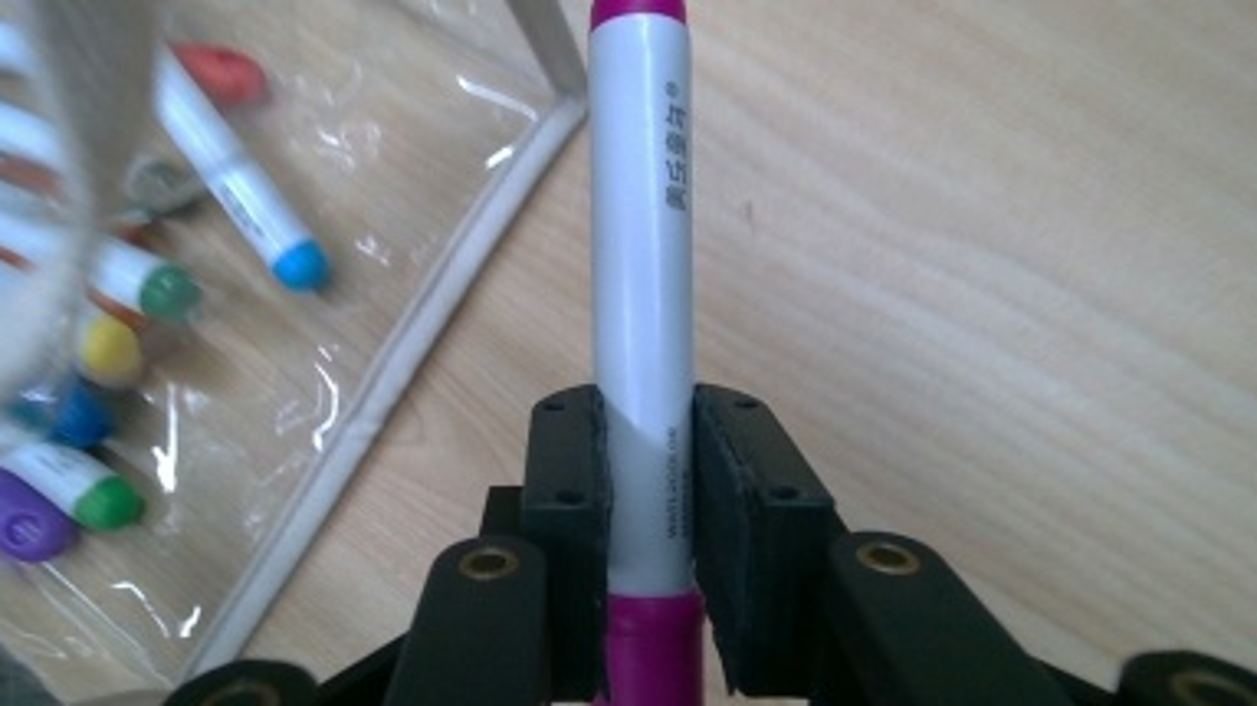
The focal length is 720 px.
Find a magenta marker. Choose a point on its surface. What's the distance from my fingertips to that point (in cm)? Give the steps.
Where the fingertips would meet: at (639, 435), depth ≈ 11.2 cm
Magenta marker: at (638, 330), depth ≈ 9.4 cm
Forward = object depth − fingertip depth = 9.4 − 11.2 = -1.8 cm
Right of the fingertips ≈ -0.2 cm
Down from the fingertips ≈ -1.5 cm
Straight-line distance = √(forward² + right² + down²) = √((-1.8)² + (-0.2)² + (-1.5)²) = 2.4 cm
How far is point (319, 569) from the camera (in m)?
0.192
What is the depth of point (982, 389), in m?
0.181
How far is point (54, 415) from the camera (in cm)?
18.9
